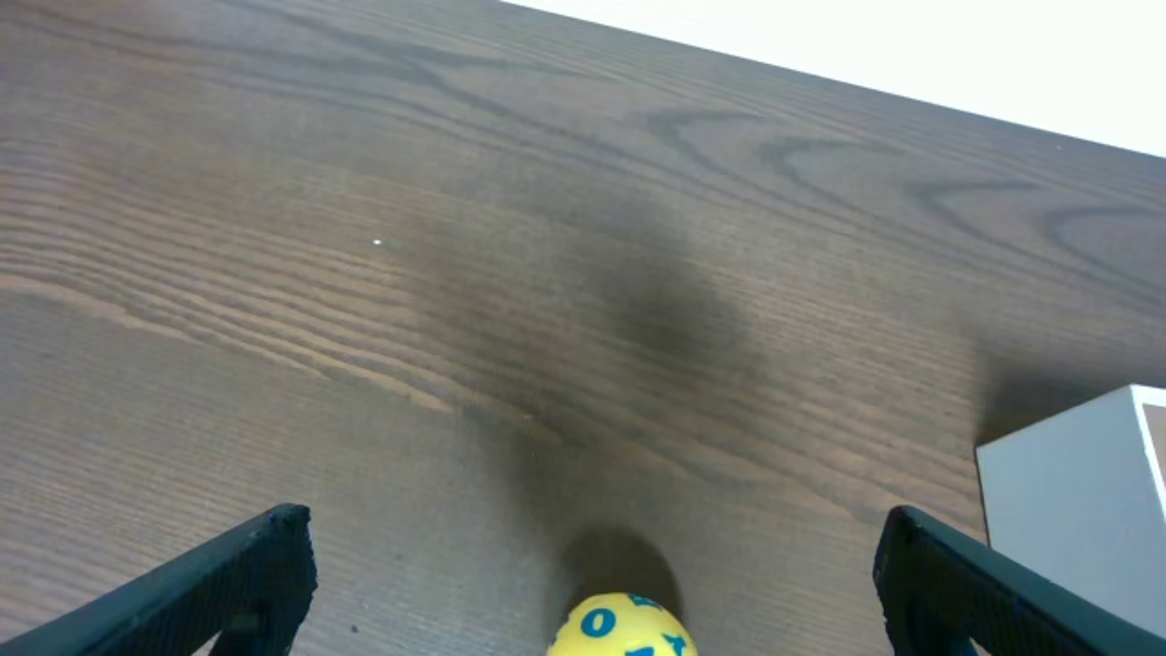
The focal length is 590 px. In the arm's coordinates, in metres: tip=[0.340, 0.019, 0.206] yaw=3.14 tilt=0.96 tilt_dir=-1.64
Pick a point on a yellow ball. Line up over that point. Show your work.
Yellow ball: pixel (622, 625)
Where the gripper would land: (543, 614)
Error right in the picture: about 0.030 m
Error up in the picture: about -0.007 m
Picture right, in the arm's axes = (cos(yaw), sin(yaw)) = (cos(3.14), sin(3.14)) = (-1.000, 0.002)
Picture up, in the arm's axes = (-sin(yaw), cos(yaw)) = (-0.002, -1.000)
Move = error right * picture right + error up * picture up = 0.030 * (-1.000, 0.002) + (-0.007) * (-0.002, -1.000) = (-0.030, 0.007) m
New position = tip + move = (0.340, 0.019) + (-0.030, 0.007) = (0.310, 0.026) m
Distance to move = sqrt((-0.030)^2 + 0.007^2) = 0.031 m
Already lined up (within 0.02 m)? 0.031 >= 0.02, so no
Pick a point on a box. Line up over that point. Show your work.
Box: pixel (1070, 474)
Where the gripper would land: (543, 614)
Error right in the picture: about 0.244 m
Error up in the picture: about 0.057 m
Picture right, in the arm's axes = (cos(yaw), sin(yaw)) = (cos(3.14), sin(3.14)) = (-1.000, 0.002)
Picture up, in the arm's axes = (-sin(yaw), cos(yaw)) = (-0.002, -1.000)
Move = error right * picture right + error up * picture up = 0.244 * (-1.000, 0.002) + 0.057 * (-0.002, -1.000) = (-0.244, -0.057) m
New position = tip + move = (0.340, 0.019) + (-0.244, -0.057) = (0.096, -0.038) m
Distance to move = sqrt((-0.244)^2 + (-0.057)^2) = 0.251 m
Already lined up (within 0.02 m)? 0.251 >= 0.02, so no
